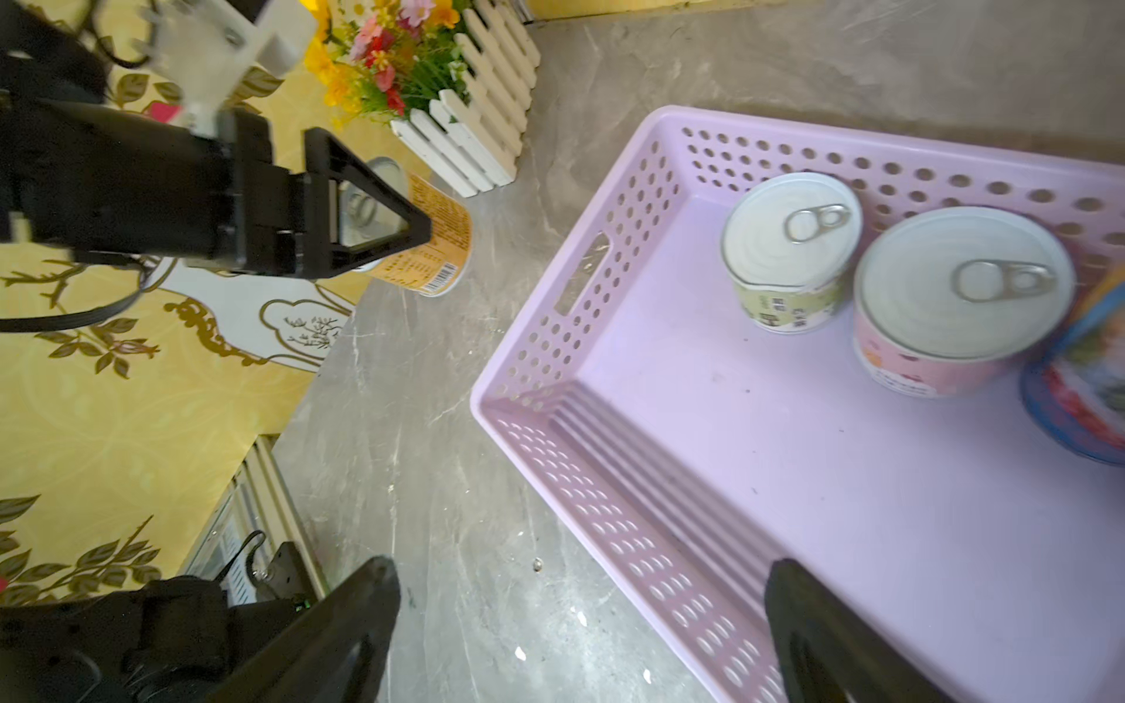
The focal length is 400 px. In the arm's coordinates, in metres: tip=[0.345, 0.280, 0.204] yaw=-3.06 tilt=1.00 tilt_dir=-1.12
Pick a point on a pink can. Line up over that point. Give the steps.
Pink can: pixel (962, 306)
Spot straight below the gripper: (729, 563)
Offset right in the image ≈ 0.132 m
Offset up in the image ≈ 0.105 m
Image right, in the arm's axes = (cos(yaw), sin(yaw)) = (cos(-3.06), sin(-3.06)) = (-0.997, -0.082)
Image up, in the arm's axes = (-sin(yaw), cos(yaw)) = (0.082, -0.997)
Move = offset right × image right + offset up × image up = 0.132 × (-0.997, -0.082) + 0.105 × (0.082, -0.997) = (-0.123, -0.116) m
Target = tip + move = (0.345, 0.280) + (-0.123, -0.116) = (0.222, 0.164) m
Distance to move = √((-0.123)² + (-0.116)²) = 0.169 m
Lined up before the move (within 0.02 m)? 0.169 ≥ 0.02, so no
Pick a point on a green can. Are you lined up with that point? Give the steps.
Green can: pixel (790, 243)
Spot straight below the gripper: (729, 563)
Offset right in the image ≈ 0.070 m
Offset up in the image ≈ 0.162 m
Image right, in the arm's axes = (cos(yaw), sin(yaw)) = (cos(-3.06), sin(-3.06)) = (-0.997, -0.082)
Image up, in the arm's axes = (-sin(yaw), cos(yaw)) = (0.082, -0.997)
Move = offset right × image right + offset up × image up = 0.070 × (-0.997, -0.082) + 0.162 × (0.082, -0.997) = (-0.057, -0.167) m
Target = tip + move = (0.345, 0.280) + (-0.057, -0.167) = (0.288, 0.113) m
Distance to move = √((-0.057)² + (-0.167)²) = 0.176 m
Lined up (within 0.02 m)? 0.176 ≥ 0.02, so no
